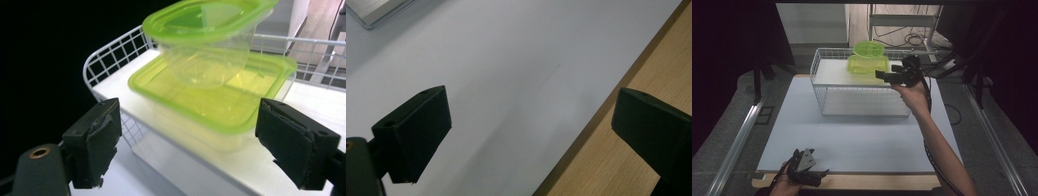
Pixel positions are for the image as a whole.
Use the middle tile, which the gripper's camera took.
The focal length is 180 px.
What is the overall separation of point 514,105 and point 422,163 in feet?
0.25

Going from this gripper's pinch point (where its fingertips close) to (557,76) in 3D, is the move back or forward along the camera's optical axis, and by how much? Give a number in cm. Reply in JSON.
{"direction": "forward", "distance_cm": 3.1}

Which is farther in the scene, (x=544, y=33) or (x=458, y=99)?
(x=544, y=33)

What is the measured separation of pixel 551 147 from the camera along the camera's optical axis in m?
0.12

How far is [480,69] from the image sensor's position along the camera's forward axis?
0.16m

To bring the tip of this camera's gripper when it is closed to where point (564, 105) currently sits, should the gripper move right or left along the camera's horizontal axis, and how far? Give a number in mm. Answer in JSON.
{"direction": "right", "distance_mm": 23}

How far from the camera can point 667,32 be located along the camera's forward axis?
165 mm

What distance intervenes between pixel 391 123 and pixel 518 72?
10.2 cm

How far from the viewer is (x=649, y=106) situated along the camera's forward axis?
7.0cm

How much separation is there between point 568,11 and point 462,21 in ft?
0.37

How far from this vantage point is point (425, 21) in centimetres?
20.0

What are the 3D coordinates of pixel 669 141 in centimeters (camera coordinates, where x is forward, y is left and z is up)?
(6.3, -5.4, -1.5)

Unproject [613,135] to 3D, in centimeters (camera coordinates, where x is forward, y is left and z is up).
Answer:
(13.1, -7.0, -2.8)

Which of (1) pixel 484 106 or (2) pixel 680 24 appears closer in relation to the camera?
(1) pixel 484 106

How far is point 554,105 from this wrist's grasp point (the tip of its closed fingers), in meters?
0.03

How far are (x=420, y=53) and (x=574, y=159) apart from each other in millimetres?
172

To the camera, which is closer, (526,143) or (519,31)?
(526,143)

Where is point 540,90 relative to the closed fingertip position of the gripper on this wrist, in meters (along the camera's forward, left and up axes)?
(0.027, -0.007, 0.007)

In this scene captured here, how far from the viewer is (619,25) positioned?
0.516 ft

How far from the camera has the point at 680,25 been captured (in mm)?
168

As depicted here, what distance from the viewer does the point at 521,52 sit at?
15.9 cm

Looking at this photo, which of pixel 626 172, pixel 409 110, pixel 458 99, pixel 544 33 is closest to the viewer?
pixel 409 110

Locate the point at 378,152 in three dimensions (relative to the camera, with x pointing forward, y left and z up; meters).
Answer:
(0.062, 0.050, -0.019)

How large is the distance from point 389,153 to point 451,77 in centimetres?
10.2

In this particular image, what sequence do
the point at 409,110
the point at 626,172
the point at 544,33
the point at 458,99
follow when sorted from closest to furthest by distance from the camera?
the point at 409,110 < the point at 626,172 < the point at 458,99 < the point at 544,33

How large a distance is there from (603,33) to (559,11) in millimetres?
50

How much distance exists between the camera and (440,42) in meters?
0.18
